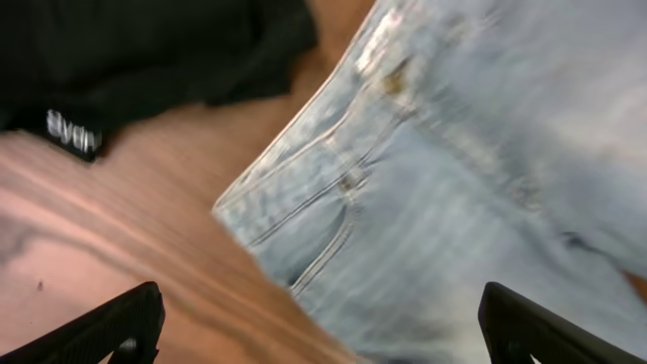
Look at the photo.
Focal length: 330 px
> aim check on the stitched pocket near (314, 228), tolerance 4 cm
Return JSON.
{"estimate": false}
> What move do the gripper fingers need, in their own frame, to reach the black garment near (152, 51)? Give it in centimeters. Return JSON. Use signs: + is left and down and forward.
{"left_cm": 9.9, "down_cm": -5.8, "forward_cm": 13.3}
> please estimate depth for the stitched pocket near (314, 228)
Give it in centimeters. Return JSON.
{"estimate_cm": 28.7}
